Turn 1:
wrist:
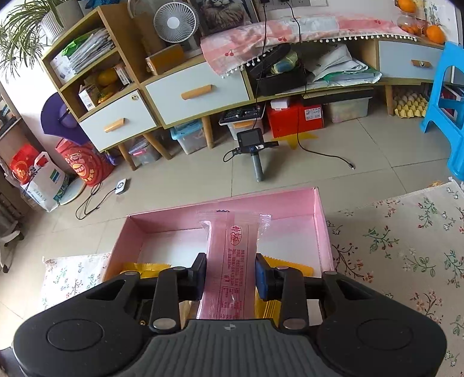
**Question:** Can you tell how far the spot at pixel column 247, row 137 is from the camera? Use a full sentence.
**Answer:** The scene depth at the spot at pixel column 247, row 137 is 0.737 meters.

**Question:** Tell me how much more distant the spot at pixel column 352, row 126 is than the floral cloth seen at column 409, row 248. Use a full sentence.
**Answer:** With the floral cloth seen at column 409, row 248 set to zero depth, the spot at pixel column 352, row 126 sits at 0.664 meters.

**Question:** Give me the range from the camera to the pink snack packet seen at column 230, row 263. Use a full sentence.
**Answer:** From where the picture was taken, the pink snack packet seen at column 230, row 263 is about 0.120 meters away.

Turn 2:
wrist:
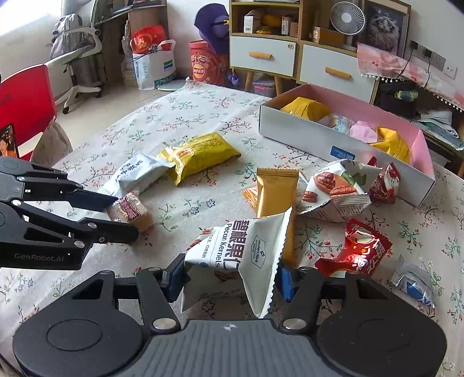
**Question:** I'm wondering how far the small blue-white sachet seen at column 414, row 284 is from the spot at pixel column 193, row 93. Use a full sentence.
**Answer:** The distance separating the spot at pixel column 193, row 93 and the small blue-white sachet seen at column 414, row 284 is roughly 0.507 meters.

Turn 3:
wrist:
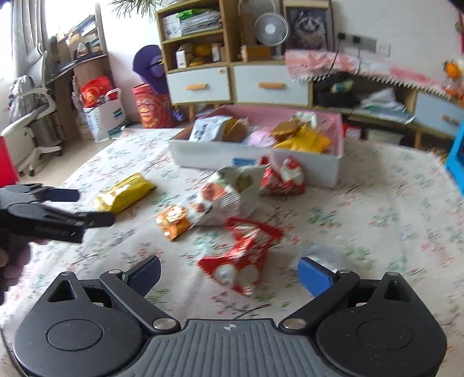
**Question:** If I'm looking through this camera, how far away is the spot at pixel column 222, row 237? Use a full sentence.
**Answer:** Seen from the camera, the spot at pixel column 222, row 237 lies at a depth of 0.220 meters.

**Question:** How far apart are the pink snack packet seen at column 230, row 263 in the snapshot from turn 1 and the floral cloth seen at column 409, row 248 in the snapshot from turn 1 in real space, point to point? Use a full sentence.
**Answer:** The direct distance between the pink snack packet seen at column 230, row 263 in the snapshot from turn 1 and the floral cloth seen at column 409, row 248 in the snapshot from turn 1 works out to 0.204 meters.

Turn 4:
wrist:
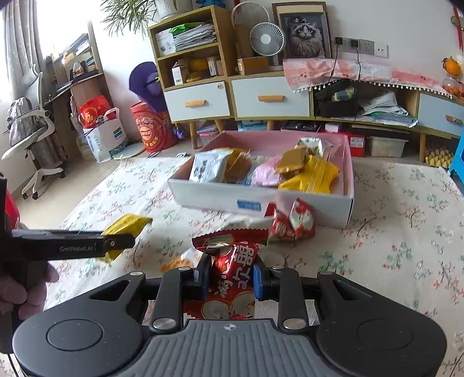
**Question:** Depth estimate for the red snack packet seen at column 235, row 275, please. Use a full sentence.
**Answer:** The camera sees the red snack packet seen at column 235, row 275 at a depth of 0.110 meters.

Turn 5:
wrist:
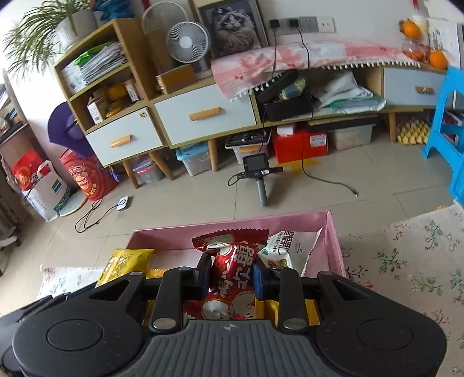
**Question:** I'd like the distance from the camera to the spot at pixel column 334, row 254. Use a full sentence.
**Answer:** The spot at pixel column 334, row 254 lies at roughly 0.190 meters from the camera.

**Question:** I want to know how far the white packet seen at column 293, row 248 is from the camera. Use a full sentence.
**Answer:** From the lens, the white packet seen at column 293, row 248 is about 0.190 meters away.

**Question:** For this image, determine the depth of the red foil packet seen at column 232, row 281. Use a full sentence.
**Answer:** Relative to the camera, the red foil packet seen at column 232, row 281 sits at a depth of 0.112 meters.

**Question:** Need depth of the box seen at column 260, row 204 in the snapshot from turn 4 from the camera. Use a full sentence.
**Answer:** The scene depth at the box seen at column 260, row 204 in the snapshot from turn 4 is 0.270 meters.

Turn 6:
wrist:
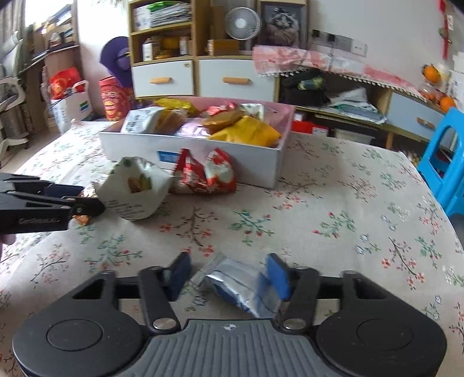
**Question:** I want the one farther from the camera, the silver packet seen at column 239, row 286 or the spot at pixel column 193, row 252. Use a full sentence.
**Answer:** Depth comparison of the silver packet seen at column 239, row 286 and the spot at pixel column 193, row 252: the farther is the spot at pixel column 193, row 252.

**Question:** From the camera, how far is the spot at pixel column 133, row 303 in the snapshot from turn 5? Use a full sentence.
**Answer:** The distance between the lens and the spot at pixel column 133, row 303 in the snapshot from turn 5 is 0.066 meters.

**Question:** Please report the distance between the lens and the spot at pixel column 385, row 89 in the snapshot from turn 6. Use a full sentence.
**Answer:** The camera is separated from the spot at pixel column 385, row 89 in the snapshot from turn 6 by 0.775 meters.

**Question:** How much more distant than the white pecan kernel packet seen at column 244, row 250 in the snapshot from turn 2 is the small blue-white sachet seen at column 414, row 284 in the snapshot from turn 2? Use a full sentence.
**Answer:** The small blue-white sachet seen at column 414, row 284 in the snapshot from turn 2 is more remote from the camera than the white pecan kernel packet seen at column 244, row 250 in the snapshot from turn 2 by 0.025 meters.

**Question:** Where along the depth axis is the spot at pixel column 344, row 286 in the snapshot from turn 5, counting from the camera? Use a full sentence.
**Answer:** Along the camera's viewing axis, the spot at pixel column 344, row 286 in the snapshot from turn 5 is 0.074 meters out.

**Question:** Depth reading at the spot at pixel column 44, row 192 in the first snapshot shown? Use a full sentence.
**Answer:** In camera coordinates, the spot at pixel column 44, row 192 in the first snapshot shown has a depth of 1.123 meters.

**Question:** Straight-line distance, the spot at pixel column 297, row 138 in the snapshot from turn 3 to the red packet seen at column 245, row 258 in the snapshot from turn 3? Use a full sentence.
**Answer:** The segment joining the spot at pixel column 297, row 138 in the snapshot from turn 3 and the red packet seen at column 245, row 258 in the snapshot from turn 3 has a length of 0.188 meters.

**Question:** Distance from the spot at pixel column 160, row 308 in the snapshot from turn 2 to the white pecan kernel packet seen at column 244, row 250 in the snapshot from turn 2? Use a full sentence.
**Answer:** The segment joining the white pecan kernel packet seen at column 244, row 250 in the snapshot from turn 2 and the spot at pixel column 160, row 308 in the snapshot from turn 2 has a length of 0.059 meters.

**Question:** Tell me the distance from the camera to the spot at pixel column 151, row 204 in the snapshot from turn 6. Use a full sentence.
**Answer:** The spot at pixel column 151, row 204 in the snapshot from turn 6 appears at a camera distance of 0.182 meters.

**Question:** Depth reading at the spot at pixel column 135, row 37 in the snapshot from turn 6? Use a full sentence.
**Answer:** The scene depth at the spot at pixel column 135, row 37 in the snapshot from turn 6 is 0.923 meters.

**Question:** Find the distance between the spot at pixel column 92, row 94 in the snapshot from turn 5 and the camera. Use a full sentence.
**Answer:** Looking through the camera, the spot at pixel column 92, row 94 in the snapshot from turn 5 is about 0.850 meters away.

